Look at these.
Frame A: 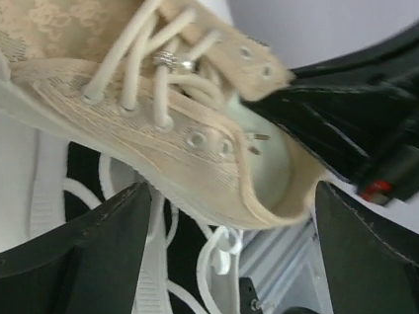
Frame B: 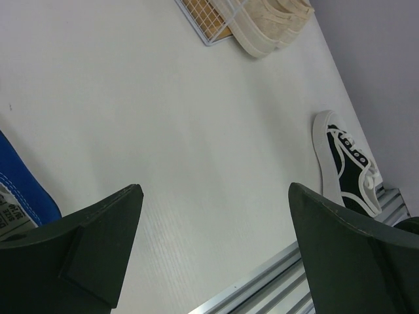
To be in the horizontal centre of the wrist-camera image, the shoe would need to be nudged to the left.
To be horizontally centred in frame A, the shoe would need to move right.
